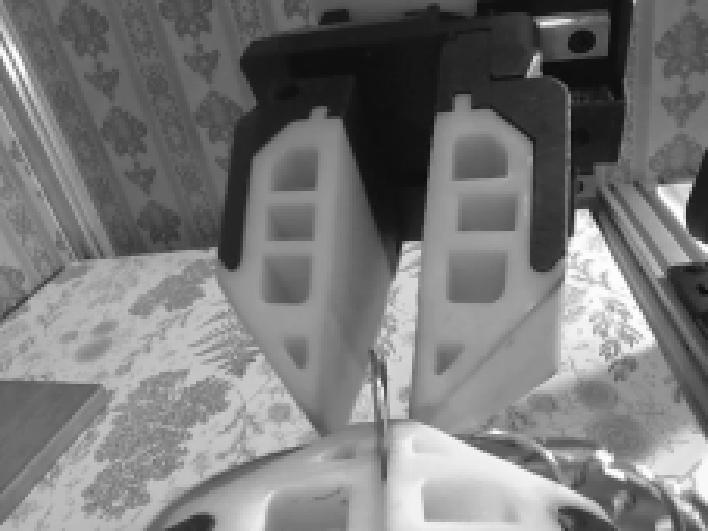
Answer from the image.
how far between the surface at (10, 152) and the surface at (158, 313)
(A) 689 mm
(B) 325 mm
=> (B)
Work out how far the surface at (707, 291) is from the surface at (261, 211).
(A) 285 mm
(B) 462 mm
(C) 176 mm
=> (B)
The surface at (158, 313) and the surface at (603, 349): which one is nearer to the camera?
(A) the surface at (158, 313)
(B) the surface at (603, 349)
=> (B)
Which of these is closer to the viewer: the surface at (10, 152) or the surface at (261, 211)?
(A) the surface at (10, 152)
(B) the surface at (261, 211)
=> (B)
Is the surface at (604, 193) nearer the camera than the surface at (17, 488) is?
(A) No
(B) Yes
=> (A)
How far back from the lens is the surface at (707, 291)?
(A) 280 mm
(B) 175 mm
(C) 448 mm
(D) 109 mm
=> (C)
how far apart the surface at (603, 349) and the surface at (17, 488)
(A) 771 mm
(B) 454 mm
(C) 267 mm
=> (B)
